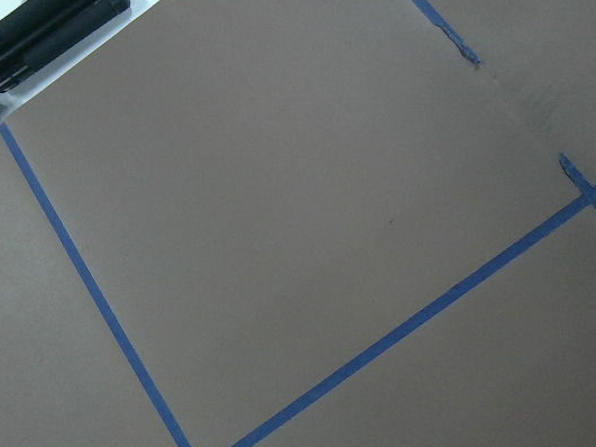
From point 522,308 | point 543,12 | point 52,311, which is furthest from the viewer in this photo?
point 52,311

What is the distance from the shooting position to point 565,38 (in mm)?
448

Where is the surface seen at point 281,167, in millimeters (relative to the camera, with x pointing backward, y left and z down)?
(-477, 15, -51)

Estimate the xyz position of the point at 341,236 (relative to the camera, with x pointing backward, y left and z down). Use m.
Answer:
(-0.457, -0.038, 0.011)

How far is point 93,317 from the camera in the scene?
0.49 m

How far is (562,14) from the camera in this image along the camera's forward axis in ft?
1.48

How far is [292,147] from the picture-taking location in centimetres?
47.8

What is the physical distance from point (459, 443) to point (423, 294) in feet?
0.39

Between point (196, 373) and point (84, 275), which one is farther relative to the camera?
point (84, 275)

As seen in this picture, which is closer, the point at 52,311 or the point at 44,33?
the point at 52,311

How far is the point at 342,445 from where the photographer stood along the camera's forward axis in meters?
0.43

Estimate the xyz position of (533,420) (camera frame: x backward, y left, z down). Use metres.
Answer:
(-0.405, -0.185, 0.155)

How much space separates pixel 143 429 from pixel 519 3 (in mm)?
504

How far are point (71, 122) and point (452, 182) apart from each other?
14.75 inches

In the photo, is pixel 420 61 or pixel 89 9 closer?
pixel 420 61

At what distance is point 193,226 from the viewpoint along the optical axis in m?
0.48

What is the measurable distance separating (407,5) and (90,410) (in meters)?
0.47

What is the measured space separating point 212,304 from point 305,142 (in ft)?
0.56

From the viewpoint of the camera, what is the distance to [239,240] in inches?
18.65

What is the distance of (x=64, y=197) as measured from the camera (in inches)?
20.23

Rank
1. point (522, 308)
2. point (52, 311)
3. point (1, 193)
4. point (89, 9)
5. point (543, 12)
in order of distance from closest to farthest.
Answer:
point (522, 308), point (543, 12), point (52, 311), point (1, 193), point (89, 9)

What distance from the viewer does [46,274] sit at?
1.653 feet

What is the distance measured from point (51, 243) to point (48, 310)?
0.06m
